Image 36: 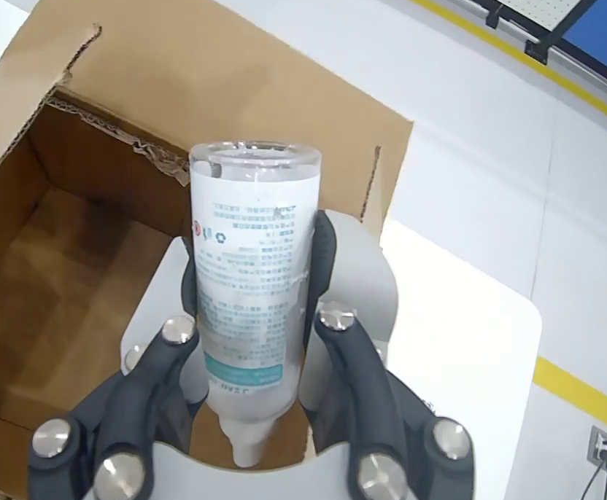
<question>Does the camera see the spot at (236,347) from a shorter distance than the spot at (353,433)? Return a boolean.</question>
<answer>False</answer>
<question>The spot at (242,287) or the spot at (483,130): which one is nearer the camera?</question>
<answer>The spot at (242,287).</answer>
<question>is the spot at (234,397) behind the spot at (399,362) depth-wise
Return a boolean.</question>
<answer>False</answer>
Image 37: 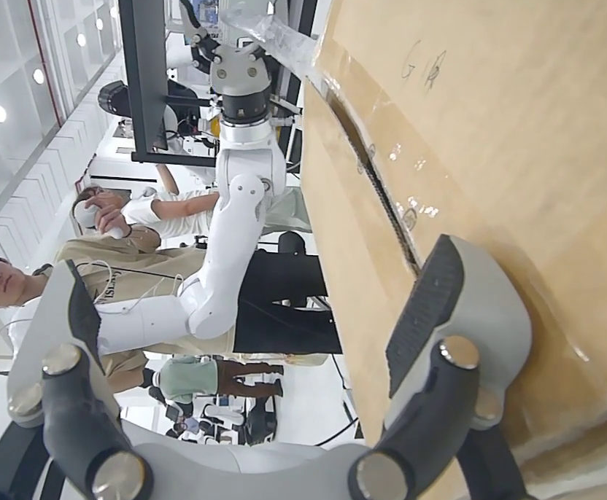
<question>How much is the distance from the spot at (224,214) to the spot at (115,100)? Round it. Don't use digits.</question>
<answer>One hundred forty-four centimetres.</answer>
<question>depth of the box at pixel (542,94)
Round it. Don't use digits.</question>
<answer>Nine centimetres.</answer>
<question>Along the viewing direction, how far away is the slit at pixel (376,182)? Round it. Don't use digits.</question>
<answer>Eighteen centimetres.</answer>
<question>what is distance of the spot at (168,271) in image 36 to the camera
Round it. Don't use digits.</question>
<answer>Ten centimetres.</answer>
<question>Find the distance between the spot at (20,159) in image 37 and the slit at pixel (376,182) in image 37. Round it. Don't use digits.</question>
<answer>Five hundred centimetres.</answer>
